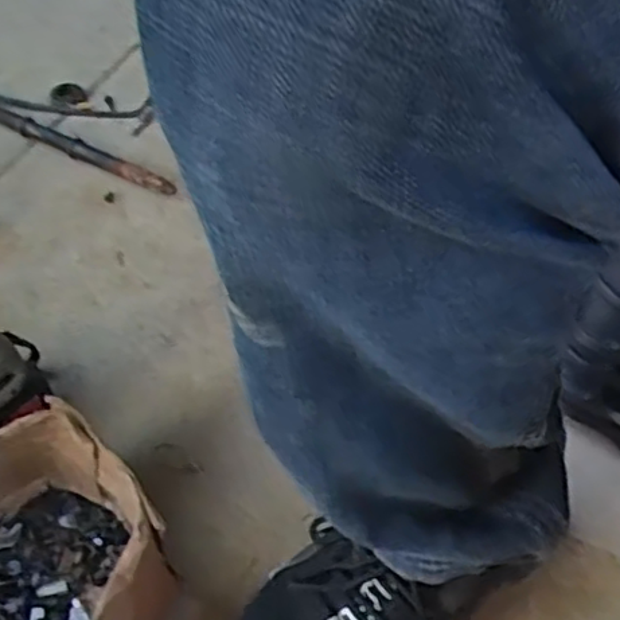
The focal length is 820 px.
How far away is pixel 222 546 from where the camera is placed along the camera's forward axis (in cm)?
55.0

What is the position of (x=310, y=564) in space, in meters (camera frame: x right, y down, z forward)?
(0.000, 0.147, 0.471)

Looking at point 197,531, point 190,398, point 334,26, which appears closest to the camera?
point 334,26

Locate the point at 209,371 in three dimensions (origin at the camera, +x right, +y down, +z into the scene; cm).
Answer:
(-8.0, 4.9, 64.7)

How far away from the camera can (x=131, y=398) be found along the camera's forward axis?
63.4 centimetres

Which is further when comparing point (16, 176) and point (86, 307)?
point (16, 176)

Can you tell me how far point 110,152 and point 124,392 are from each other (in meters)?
0.271

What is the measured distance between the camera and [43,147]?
2.649 feet

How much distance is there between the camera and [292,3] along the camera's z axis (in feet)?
0.458

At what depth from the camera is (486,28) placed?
13.2 centimetres

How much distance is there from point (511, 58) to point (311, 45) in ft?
0.109

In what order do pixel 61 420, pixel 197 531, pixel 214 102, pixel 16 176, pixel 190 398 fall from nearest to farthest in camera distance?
pixel 214 102
pixel 61 420
pixel 197 531
pixel 190 398
pixel 16 176

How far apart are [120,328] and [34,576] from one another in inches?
8.72

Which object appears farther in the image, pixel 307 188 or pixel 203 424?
pixel 203 424

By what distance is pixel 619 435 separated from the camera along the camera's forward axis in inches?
22.28

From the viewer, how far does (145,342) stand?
66.4 centimetres

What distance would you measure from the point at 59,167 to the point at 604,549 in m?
0.581

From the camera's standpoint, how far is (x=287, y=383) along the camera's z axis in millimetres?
258

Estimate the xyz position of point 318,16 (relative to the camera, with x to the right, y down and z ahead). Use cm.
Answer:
(0.1, -4.9, 13.9)

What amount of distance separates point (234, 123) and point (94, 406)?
499 millimetres

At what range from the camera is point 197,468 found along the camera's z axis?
58.9 cm

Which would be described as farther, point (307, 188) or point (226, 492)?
point (226, 492)

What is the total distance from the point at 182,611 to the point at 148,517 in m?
0.102
